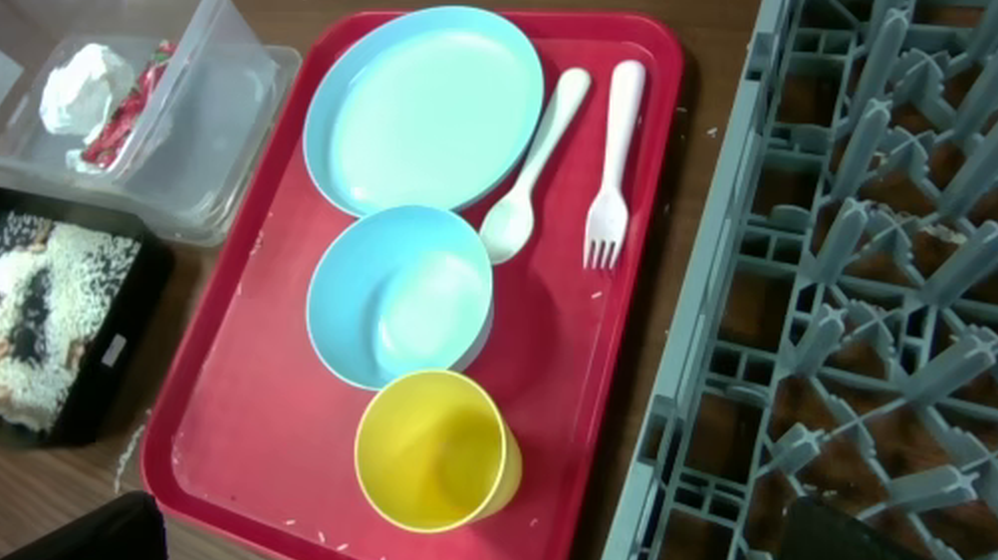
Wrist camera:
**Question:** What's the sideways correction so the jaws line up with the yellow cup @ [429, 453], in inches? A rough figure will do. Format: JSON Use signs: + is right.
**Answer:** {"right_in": -1}

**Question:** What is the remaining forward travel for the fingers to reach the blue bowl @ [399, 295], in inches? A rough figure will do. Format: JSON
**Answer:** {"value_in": 13}

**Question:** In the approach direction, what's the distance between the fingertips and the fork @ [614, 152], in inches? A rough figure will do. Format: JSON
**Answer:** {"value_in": 14}

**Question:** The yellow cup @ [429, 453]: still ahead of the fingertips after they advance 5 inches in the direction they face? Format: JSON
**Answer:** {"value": true}

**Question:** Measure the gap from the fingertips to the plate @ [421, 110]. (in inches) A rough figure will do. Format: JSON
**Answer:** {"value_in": 17}

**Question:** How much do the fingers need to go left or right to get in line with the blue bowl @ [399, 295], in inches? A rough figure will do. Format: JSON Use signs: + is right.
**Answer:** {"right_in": -2}

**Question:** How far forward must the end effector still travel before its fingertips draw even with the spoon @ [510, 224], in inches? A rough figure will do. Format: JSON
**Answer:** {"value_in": 13}

